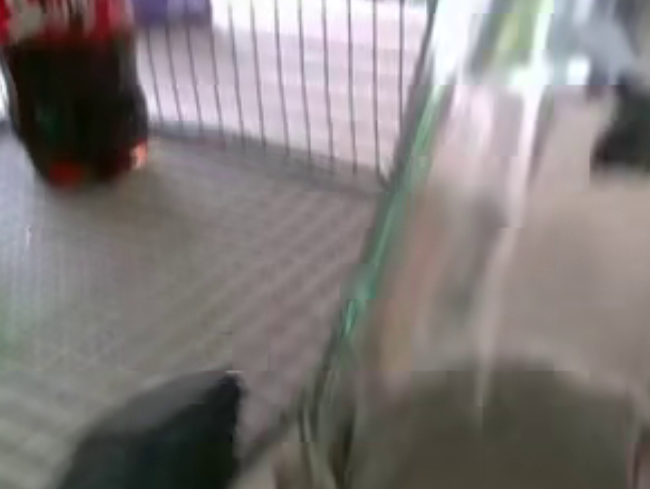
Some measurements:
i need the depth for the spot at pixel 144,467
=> The depth is 7.7 cm.
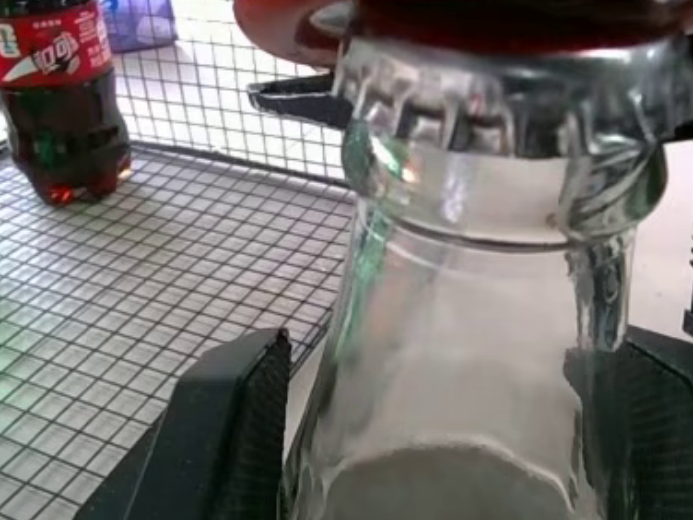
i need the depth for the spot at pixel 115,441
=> The depth is 24.5 cm.
